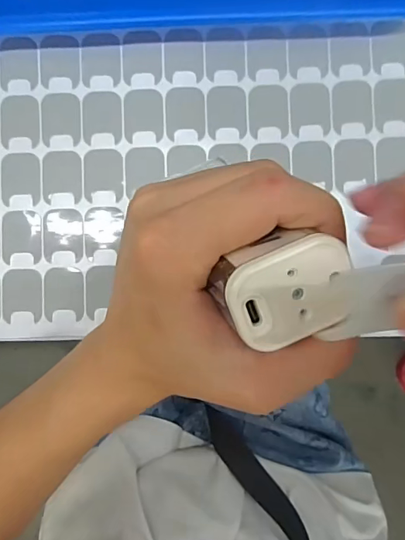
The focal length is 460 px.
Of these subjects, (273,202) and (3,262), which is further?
(3,262)

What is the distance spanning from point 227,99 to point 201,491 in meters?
0.309

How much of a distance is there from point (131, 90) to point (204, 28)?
61 millimetres

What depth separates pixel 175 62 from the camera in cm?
28.5

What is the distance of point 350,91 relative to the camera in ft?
0.973

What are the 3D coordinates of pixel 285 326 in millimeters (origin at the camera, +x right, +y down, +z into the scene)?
(25, 17, 145)

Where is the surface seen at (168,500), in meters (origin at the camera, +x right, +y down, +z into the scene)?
(-0.030, 0.191, 0.385)

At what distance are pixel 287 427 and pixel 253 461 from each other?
0.041 m

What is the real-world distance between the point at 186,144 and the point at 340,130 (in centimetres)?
9.7

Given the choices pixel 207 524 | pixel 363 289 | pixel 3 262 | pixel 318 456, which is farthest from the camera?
pixel 318 456

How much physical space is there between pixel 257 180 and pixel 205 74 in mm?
173

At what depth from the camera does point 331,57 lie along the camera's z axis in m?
0.295

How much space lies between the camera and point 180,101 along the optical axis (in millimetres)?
286

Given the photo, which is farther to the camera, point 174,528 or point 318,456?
point 318,456

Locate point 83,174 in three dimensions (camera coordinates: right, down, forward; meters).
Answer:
(-0.076, -0.061, 0.282)

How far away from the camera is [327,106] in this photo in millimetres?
296

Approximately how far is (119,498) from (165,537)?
0.154ft

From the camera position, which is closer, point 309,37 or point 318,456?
point 309,37

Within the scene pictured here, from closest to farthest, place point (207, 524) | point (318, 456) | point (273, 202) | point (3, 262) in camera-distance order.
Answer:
point (273, 202), point (3, 262), point (207, 524), point (318, 456)

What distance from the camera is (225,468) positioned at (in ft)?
1.328

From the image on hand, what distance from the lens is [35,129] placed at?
10.96 inches

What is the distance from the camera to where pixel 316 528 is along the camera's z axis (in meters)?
0.402

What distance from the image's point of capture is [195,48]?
0.941ft
